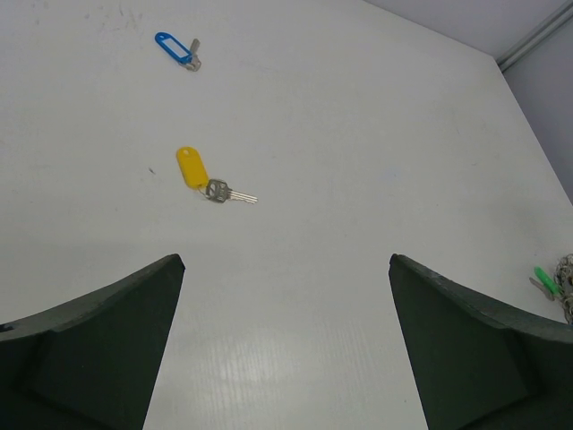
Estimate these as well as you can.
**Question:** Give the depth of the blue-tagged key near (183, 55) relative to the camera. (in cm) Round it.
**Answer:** 39 cm

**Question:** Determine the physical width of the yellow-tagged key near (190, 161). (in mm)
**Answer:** 21 mm

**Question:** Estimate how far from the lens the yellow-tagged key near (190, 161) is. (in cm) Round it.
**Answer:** 34 cm

